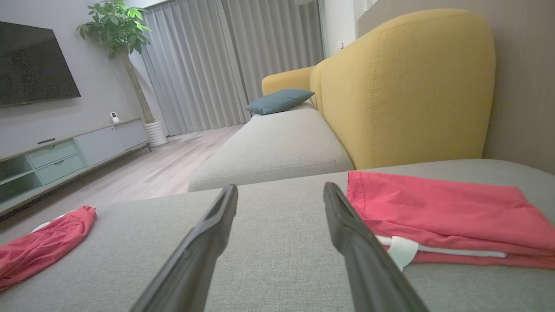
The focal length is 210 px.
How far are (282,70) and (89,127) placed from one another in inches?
110.37

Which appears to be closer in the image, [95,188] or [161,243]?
[161,243]

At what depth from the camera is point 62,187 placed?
2178 mm

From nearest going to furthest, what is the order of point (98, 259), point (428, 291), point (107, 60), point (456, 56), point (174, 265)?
point (174, 265)
point (428, 291)
point (98, 259)
point (456, 56)
point (107, 60)

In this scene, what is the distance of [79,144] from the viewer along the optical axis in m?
2.054

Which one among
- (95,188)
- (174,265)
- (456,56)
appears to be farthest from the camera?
(95,188)

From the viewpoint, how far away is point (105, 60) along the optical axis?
2.816m

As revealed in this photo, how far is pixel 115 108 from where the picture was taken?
291.6 cm

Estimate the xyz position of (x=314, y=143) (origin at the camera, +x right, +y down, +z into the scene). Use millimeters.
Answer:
(130, -105, 755)

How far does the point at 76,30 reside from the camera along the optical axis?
242.7cm

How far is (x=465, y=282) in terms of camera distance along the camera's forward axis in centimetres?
19.4

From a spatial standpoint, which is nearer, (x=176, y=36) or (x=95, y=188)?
(x=95, y=188)

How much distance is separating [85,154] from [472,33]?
2891 mm

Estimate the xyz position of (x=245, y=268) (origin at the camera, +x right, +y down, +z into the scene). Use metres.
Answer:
(-0.038, 0.114, 0.254)

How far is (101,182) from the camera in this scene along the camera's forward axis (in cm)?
209.1

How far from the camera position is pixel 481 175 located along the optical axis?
359mm

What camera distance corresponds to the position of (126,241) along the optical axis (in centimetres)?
36.1

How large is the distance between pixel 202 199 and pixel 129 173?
2203mm

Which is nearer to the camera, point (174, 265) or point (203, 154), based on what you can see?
point (174, 265)

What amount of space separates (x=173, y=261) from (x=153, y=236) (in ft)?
1.133

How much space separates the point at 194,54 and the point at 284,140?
354.8 cm

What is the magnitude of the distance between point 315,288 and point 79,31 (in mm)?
3792

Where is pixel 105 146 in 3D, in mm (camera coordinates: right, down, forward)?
(-1914, -296, 2325)
